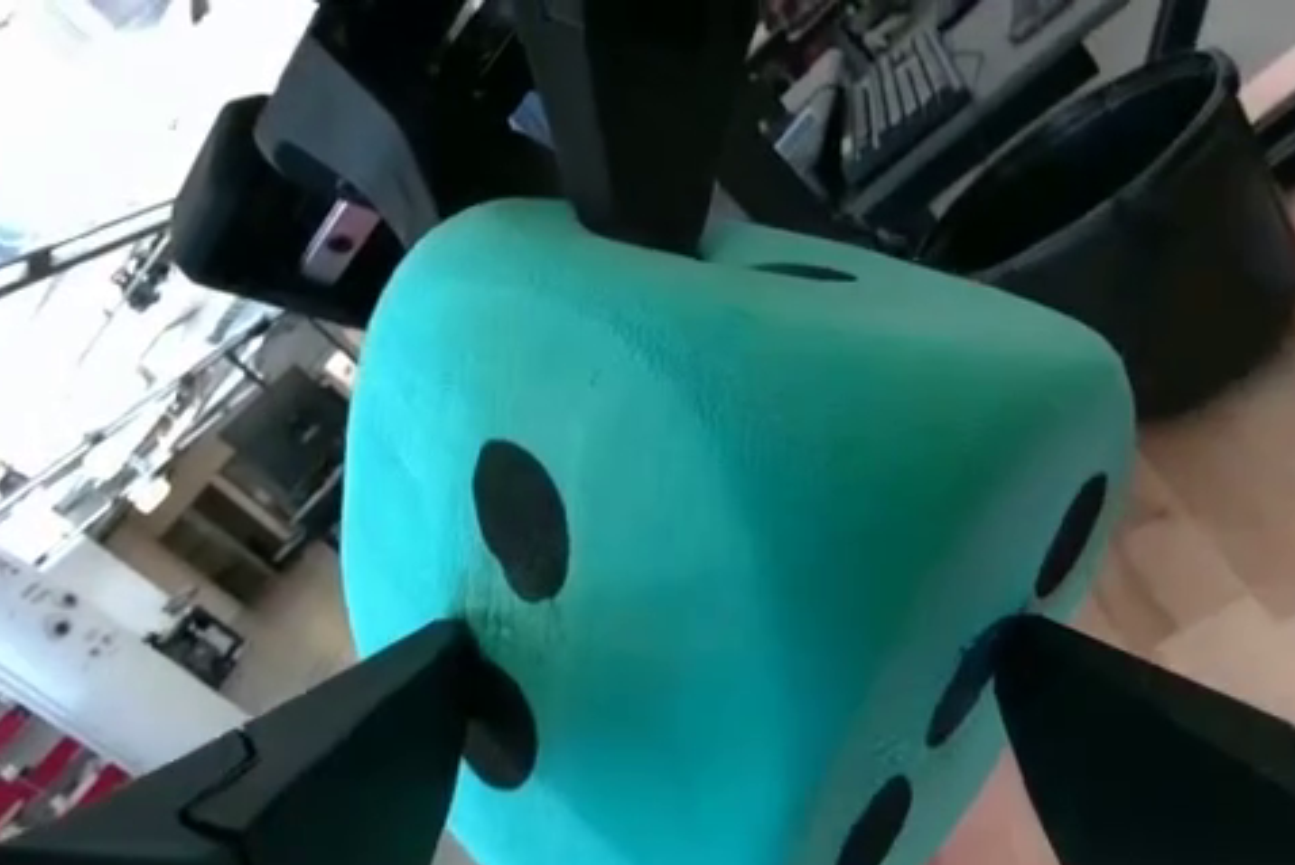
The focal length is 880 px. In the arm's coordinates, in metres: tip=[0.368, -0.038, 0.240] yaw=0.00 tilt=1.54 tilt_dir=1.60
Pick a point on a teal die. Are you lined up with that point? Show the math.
Teal die: pixel (722, 543)
Where the gripper would land if it went straight down: (741, 648)
Gap right in the image ≈ 0.015 m, ignoring height (the point only appears left of the landing spot because of the viewpoint)
Gap up in the image ≈ -0.026 m, ignoring height (the point only appears above the landing spot because of the viewpoint)
Image right, in the arm's axes = (cos(yaw), sin(yaw)) = (cos(0.00), sin(0.00)) = (1.000, 0.000)
Image up, in the arm's axes = (-sin(yaw), cos(yaw)) = (0.000, 1.000)
Move = gap right × image right + gap up × image up = 0.015 × (1.000, 0.000) + (-0.026) × (0.000, 1.000) = (0.015, -0.026) m
New position = tip + move = (0.368, -0.038) + (0.015, -0.026) = (0.383, -0.064) m
Length of the move = √(0.015² + (-0.026)²) = 0.030 m
Lined up (within 0.02 m)? 0.030 ≥ 0.02, so no
